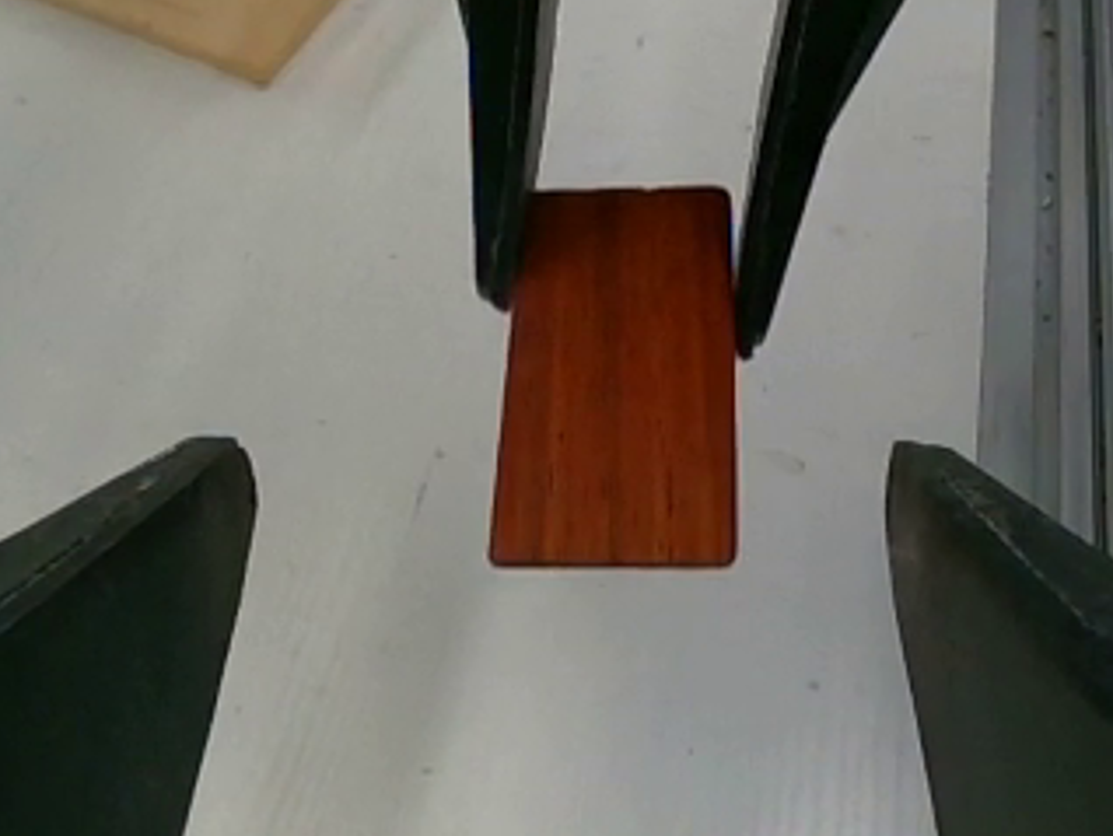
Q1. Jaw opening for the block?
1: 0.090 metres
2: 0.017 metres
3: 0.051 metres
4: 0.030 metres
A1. 4: 0.030 metres

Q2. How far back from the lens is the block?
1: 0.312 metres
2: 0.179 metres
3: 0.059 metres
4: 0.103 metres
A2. 2: 0.179 metres

